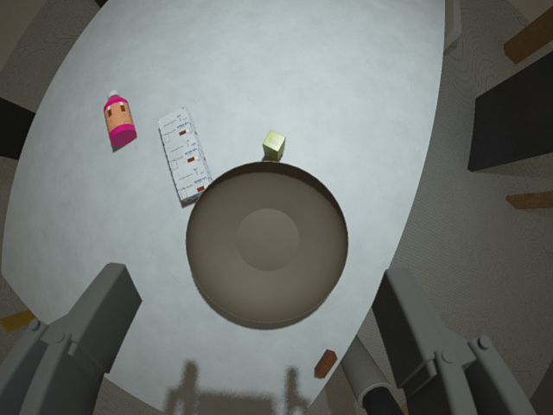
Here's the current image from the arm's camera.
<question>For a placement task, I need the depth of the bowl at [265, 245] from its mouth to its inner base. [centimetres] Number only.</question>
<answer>7.2</answer>
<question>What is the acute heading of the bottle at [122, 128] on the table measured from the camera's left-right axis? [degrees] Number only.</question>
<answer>64</answer>
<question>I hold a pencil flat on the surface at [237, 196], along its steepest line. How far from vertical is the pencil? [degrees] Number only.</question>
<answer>60</answer>
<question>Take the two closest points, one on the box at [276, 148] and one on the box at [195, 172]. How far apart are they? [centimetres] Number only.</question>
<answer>10.7</answer>
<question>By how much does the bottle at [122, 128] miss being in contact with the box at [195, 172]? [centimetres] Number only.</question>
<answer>5.8</answer>
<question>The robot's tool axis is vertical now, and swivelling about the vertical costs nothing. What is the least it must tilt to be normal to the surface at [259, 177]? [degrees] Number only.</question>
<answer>42</answer>
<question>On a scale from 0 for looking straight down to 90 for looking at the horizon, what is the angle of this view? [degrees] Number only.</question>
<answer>2</answer>
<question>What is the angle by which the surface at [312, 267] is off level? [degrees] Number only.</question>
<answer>29</answer>
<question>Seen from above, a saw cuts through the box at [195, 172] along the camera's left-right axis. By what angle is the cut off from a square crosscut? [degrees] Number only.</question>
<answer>23</answer>
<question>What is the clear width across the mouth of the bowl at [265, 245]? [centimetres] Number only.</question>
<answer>25.6</answer>
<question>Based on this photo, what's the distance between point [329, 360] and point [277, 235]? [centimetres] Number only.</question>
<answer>26.9</answer>
